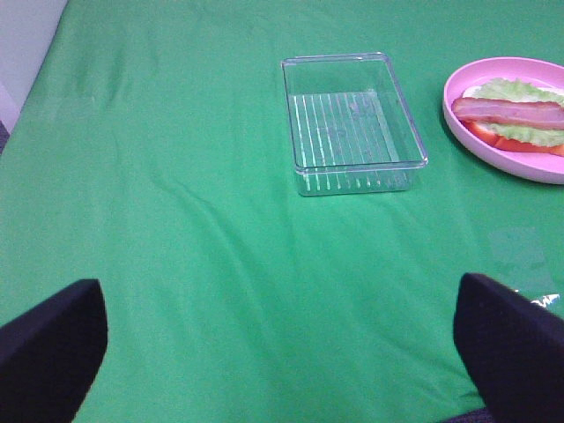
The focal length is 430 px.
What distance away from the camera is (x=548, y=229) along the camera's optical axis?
43.7 cm

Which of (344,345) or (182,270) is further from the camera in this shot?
(182,270)

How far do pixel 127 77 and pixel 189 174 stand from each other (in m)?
0.206

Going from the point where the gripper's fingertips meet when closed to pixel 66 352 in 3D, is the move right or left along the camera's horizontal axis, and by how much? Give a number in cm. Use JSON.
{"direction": "left", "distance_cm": 4.8}

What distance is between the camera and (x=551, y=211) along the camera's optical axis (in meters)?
0.451

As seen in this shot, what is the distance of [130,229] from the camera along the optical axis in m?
0.435

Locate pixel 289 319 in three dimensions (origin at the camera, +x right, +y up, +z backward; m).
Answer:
(0.008, -0.110, -0.376)

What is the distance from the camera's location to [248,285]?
396 mm

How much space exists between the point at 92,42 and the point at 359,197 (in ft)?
1.533

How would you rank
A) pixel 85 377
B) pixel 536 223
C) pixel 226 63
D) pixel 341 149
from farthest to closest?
pixel 226 63, pixel 341 149, pixel 536 223, pixel 85 377

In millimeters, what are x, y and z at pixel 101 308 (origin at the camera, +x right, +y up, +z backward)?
(-48, -31, -118)

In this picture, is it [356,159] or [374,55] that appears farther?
[374,55]

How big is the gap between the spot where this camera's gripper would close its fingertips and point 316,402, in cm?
25.0

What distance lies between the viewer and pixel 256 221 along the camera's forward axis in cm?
44.2

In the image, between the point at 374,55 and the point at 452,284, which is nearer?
the point at 452,284

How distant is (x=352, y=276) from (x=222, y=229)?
0.135 meters

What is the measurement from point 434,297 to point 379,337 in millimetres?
66

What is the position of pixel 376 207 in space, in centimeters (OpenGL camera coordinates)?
(10.0, -1.6, -45.4)

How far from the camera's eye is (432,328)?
37.2cm

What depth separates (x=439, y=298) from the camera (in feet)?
1.275

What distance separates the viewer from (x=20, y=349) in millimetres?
83

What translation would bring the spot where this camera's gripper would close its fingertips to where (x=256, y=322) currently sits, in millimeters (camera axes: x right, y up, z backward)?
(-21, -80, -252)

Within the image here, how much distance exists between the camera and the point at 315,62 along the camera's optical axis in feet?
1.786

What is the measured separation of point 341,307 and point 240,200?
154mm

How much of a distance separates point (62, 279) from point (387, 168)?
32.3 centimetres

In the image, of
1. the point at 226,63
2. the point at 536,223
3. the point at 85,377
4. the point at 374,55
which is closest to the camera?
the point at 85,377

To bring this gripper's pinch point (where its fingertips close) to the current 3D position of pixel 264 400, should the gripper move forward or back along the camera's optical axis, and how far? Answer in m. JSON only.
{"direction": "forward", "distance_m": 0.214}
